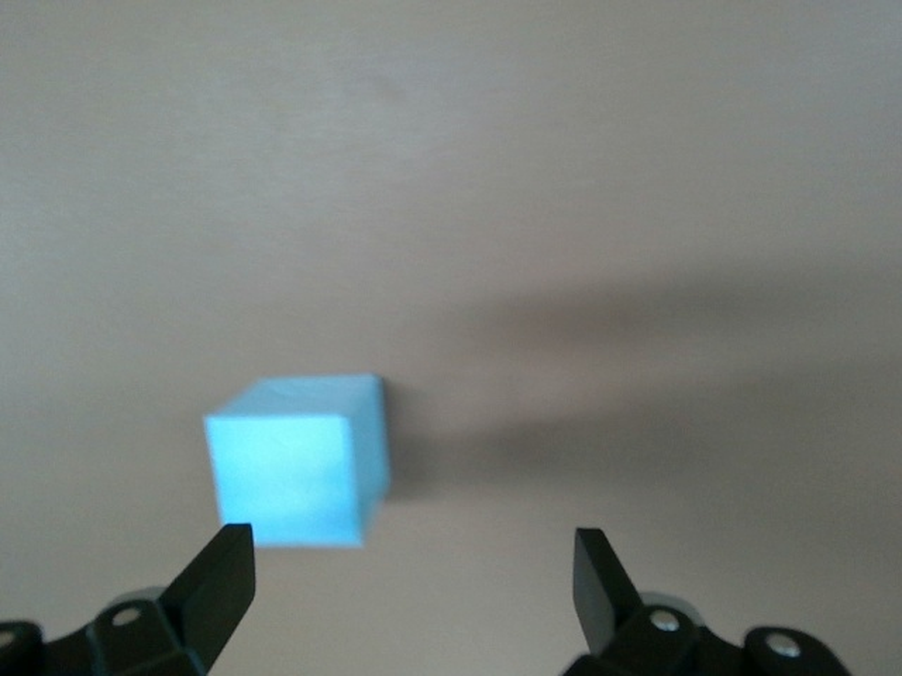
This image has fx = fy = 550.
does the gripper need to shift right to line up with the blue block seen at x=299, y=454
no
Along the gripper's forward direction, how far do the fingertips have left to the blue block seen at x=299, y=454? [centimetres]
4.8
